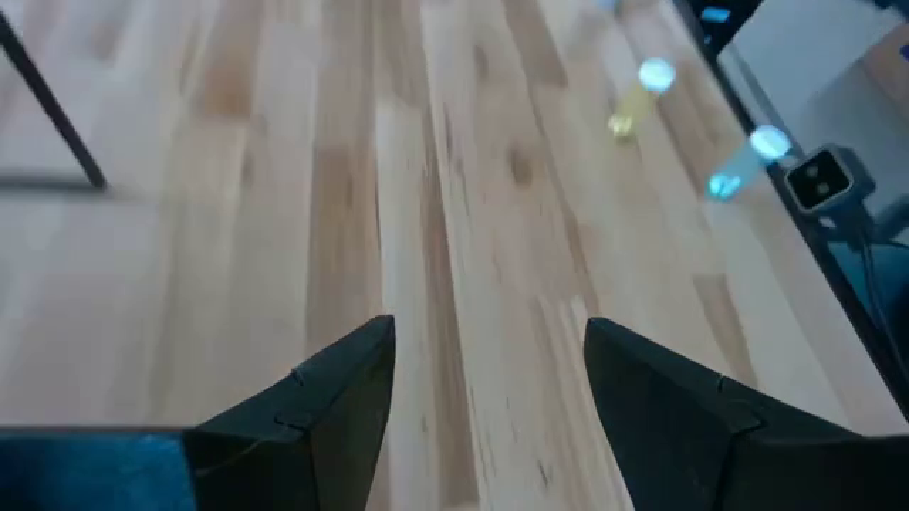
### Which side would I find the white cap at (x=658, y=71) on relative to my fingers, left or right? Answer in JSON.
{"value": "right"}

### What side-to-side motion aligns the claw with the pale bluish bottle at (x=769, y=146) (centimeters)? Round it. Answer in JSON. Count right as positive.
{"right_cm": 22}

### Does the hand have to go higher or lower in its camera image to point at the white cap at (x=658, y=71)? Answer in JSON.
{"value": "up"}

